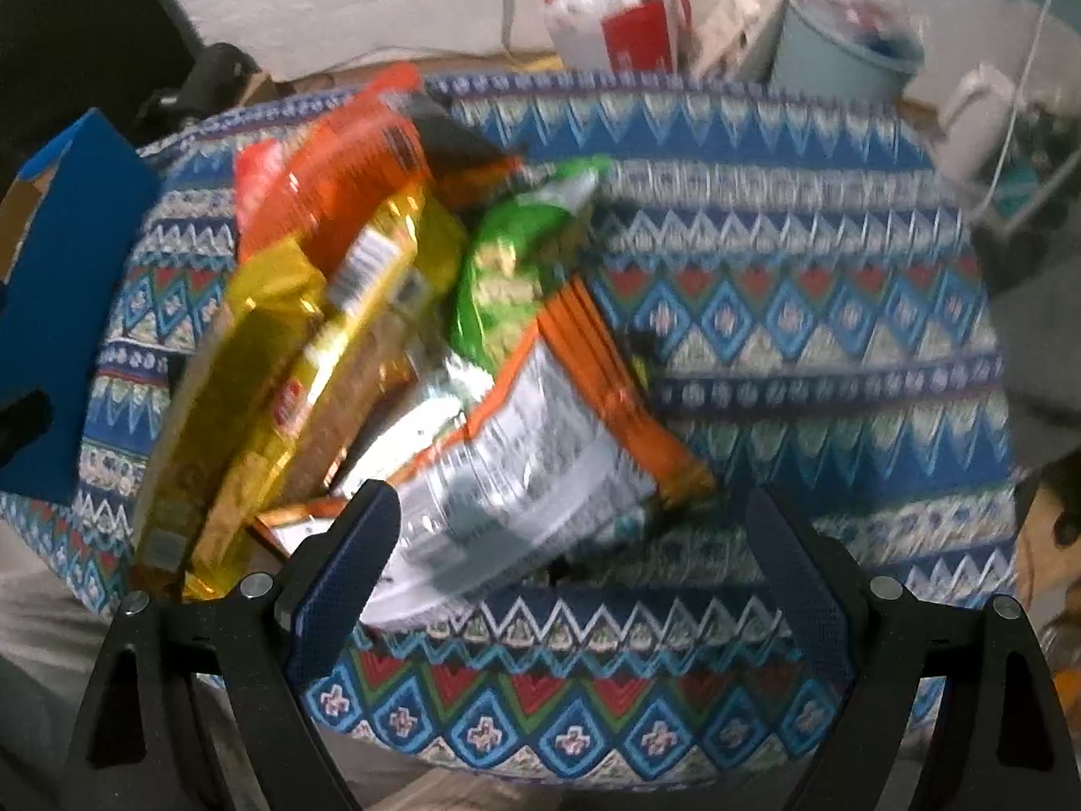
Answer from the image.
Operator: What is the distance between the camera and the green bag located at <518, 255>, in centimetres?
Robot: 20.0 cm
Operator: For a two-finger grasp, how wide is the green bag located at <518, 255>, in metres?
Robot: 0.046 m
